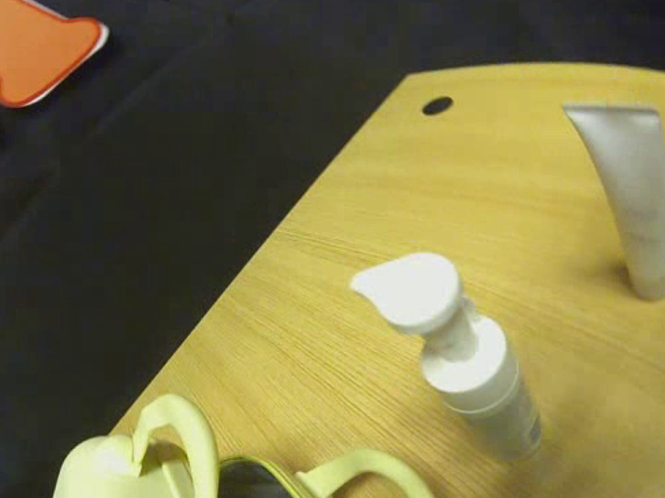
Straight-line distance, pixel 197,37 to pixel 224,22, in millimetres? 42 mm
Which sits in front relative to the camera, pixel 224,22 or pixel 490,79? pixel 224,22
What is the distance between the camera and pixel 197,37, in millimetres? 452 mm
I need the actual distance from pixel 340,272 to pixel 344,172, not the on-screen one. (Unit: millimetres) 202 mm
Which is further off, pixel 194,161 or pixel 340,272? pixel 194,161
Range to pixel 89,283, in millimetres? 470 mm
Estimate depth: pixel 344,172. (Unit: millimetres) 538 mm
